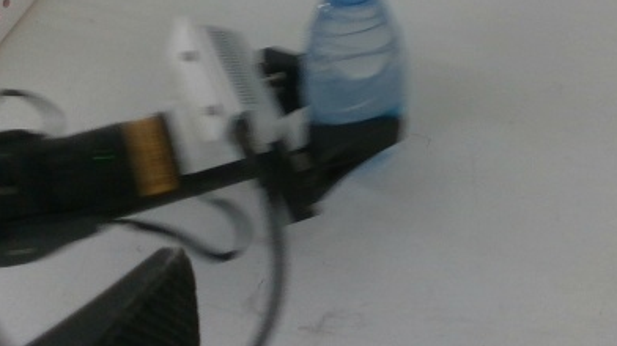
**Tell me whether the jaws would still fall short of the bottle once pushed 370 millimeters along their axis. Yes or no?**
no

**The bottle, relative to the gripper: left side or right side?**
left

